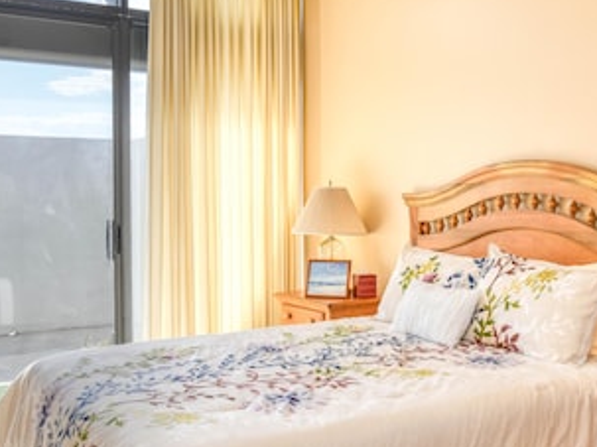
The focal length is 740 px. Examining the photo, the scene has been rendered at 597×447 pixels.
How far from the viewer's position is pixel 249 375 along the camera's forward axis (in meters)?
2.58

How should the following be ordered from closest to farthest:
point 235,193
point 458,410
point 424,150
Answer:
point 458,410
point 424,150
point 235,193

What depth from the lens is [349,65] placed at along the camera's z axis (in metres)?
4.80

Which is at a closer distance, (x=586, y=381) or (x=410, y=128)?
(x=586, y=381)

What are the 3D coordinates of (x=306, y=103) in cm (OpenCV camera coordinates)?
(6, -84, 518)

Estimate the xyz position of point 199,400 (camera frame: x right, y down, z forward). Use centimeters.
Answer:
(-29, 53, 224)

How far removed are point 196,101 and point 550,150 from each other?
2.34m

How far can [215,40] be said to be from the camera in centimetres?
485

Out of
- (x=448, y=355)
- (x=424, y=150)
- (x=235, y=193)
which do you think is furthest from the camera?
(x=235, y=193)

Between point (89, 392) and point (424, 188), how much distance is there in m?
2.38

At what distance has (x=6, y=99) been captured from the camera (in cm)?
446

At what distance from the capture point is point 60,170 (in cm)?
460

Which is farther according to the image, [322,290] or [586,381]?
[322,290]

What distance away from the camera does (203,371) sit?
104 inches

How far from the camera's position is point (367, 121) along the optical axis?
463 centimetres

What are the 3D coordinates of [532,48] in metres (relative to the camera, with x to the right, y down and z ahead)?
(1.12, -0.84, 3.45)

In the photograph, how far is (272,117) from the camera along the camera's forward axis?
5034mm

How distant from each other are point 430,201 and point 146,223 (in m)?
1.78

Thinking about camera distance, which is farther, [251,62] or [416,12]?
[251,62]

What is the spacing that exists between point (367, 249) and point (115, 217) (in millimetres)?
1592

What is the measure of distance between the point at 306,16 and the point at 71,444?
3.70 metres

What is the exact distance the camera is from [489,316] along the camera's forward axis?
3033mm

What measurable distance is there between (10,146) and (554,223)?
122 inches
